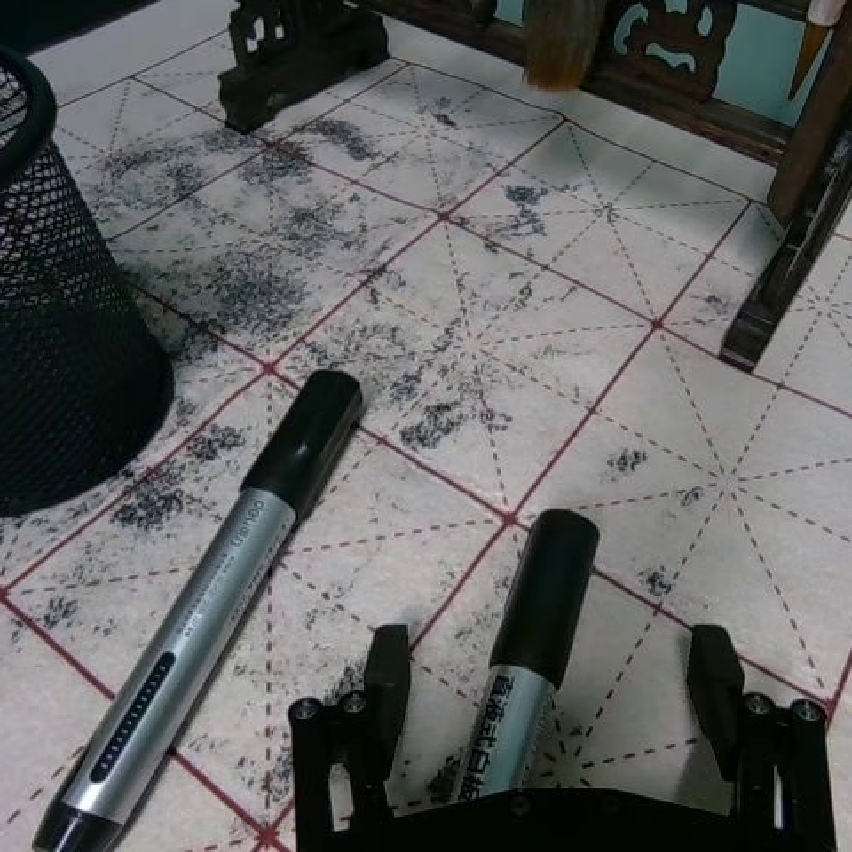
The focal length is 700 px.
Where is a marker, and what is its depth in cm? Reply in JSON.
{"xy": [105, 785], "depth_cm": 14.6}
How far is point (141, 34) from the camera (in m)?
0.36
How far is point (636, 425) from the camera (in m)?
0.23
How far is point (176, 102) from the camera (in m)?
0.33
